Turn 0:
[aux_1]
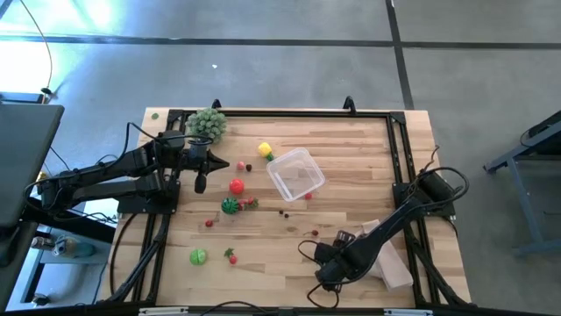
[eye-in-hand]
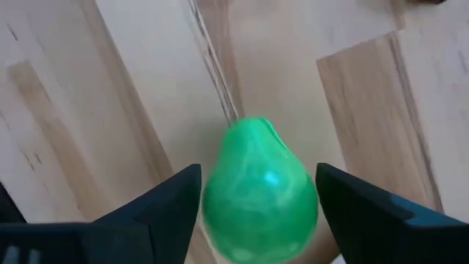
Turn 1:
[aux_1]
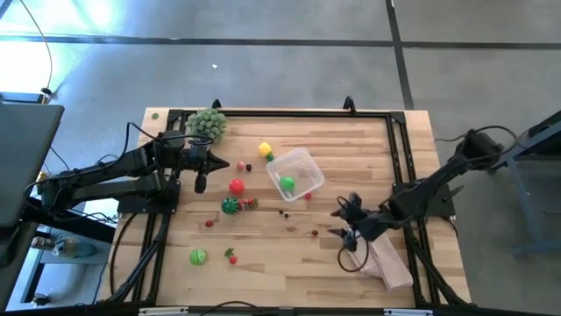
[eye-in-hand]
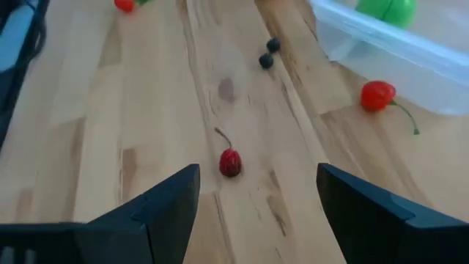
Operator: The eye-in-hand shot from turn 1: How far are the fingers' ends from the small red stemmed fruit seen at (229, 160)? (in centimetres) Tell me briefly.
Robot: Straight-line range from the fingertips to the small red stemmed fruit seen at (229, 160): 8.8 centimeters.
